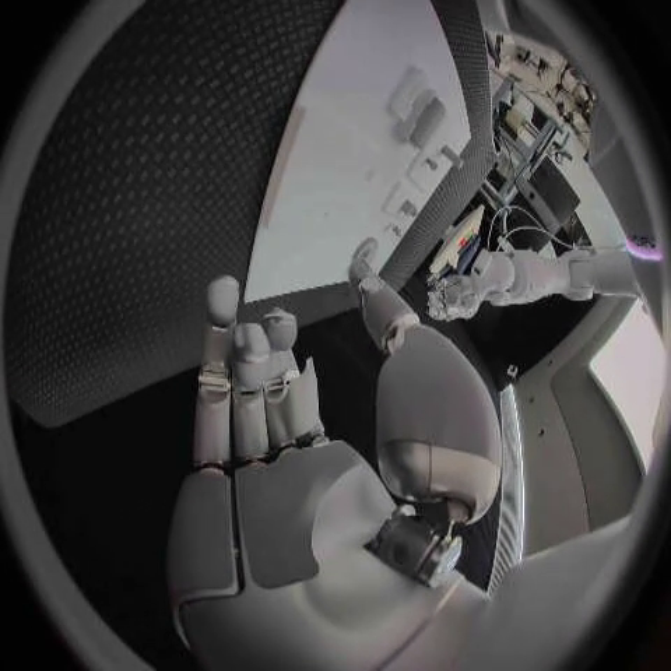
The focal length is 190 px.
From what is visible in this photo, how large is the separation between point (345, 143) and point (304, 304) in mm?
263

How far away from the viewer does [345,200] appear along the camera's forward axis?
0.777 feet

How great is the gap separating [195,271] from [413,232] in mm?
507

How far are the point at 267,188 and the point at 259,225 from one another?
0.121 feet

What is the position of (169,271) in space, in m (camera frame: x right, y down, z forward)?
(-0.168, -0.053, 0.150)

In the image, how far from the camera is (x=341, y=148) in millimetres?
170

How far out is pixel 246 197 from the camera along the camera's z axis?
16.0 cm

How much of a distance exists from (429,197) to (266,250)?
0.391m

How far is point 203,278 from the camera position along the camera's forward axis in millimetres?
189

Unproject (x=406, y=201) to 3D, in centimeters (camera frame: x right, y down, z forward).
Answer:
(14.9, -20.8, 31.5)

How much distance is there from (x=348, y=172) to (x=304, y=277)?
0.157 meters

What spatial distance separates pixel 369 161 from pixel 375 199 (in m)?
0.070

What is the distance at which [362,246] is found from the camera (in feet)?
1.149

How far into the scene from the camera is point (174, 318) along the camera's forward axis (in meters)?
0.189

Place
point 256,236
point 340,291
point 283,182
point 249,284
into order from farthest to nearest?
point 340,291
point 249,284
point 256,236
point 283,182

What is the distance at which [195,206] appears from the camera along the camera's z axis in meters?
0.128

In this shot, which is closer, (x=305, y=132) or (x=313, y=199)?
(x=305, y=132)

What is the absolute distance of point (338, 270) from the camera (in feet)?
1.223

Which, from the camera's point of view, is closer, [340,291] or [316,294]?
[316,294]

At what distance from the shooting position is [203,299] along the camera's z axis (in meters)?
0.216

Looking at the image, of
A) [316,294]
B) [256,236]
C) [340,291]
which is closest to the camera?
[256,236]

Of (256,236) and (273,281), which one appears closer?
(256,236)

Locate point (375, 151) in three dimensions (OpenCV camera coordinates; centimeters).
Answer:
(5.9, -19.0, 19.5)
